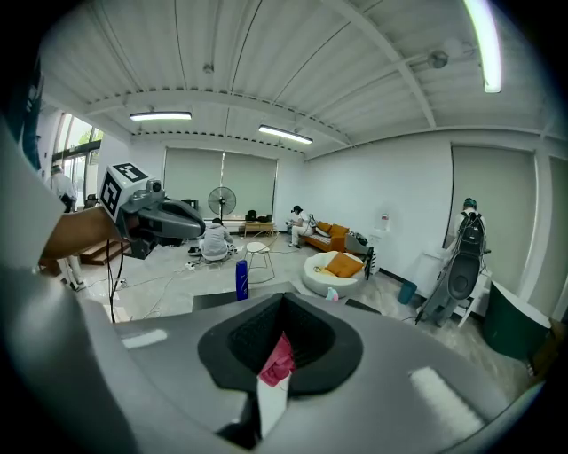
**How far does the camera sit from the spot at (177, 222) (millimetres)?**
176 millimetres

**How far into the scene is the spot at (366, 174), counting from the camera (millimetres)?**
2740 millimetres

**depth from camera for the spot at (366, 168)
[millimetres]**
2721 millimetres

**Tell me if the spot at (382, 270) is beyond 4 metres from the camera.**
No

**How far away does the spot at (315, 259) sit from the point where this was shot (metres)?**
2.320 metres

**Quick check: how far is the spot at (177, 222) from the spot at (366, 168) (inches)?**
142.3 inches

